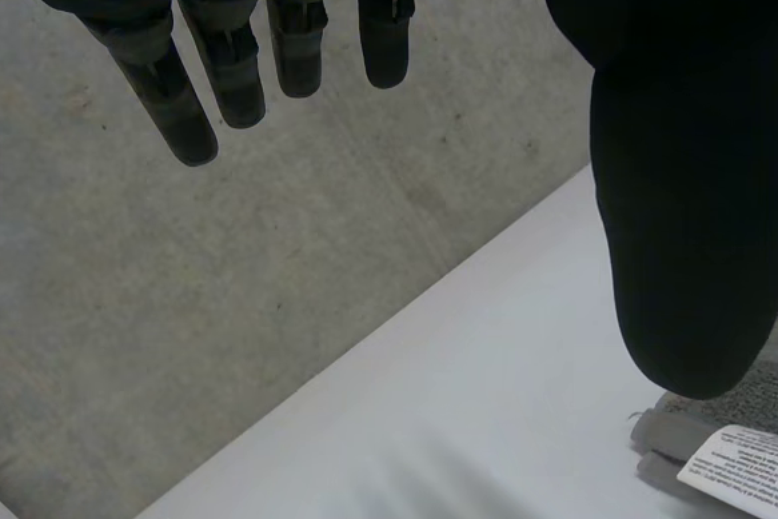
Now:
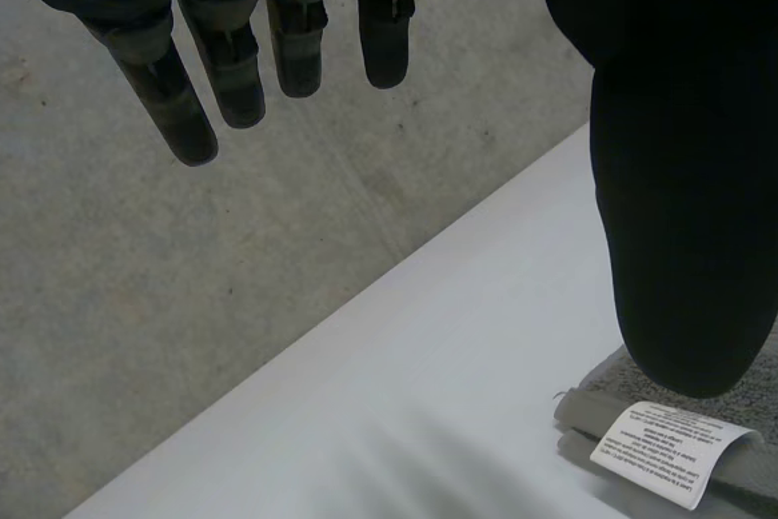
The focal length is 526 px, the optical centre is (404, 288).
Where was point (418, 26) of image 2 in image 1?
[460, 39]
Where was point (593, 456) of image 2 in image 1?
[680, 477]
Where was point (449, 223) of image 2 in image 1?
[492, 235]
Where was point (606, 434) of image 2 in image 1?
[694, 455]
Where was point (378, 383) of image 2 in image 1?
[433, 399]
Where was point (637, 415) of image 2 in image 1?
[729, 437]
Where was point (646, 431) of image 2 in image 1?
[741, 453]
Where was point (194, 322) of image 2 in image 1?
[244, 336]
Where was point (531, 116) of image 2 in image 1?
[574, 126]
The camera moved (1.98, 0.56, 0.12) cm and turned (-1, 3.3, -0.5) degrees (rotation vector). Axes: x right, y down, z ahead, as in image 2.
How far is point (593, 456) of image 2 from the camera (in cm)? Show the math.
Same point in image 1: (680, 477)
Lens distortion: small
With the camera's turn undone = (680, 477) rotated by (1, -3.3, 0.5) degrees = (639, 464)
Shift in x = 639 − 593 = 46 px
Pixels from centre = 639 − 404 = 235 px
Depth = (focal length × move right − pixels from centre × move ahead) / shift = (526 × 1.98 − 235 × 0.12) / 46 = (1041.48 − 28.2) / 46 = 1013.28 / 46 = 22.0 cm
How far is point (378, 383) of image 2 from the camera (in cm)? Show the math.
Same point in image 1: (433, 399)
Lens distortion: small
With the camera's turn undone = (433, 399) rotated by (1, -3.3, 0.5) degrees = (402, 389)
Shift in x = 402 − 378 = 24 px
Pixels from centre = 402 − 404 = -2 px
Depth = (focal length × move right − pixels from centre × move ahead) / shift = (526 × 1.98 − (-2) × 0.12) / 24 = (1041.48 − (-0.24)) / 24 = 1041.72 / 24 = 43.4 cm
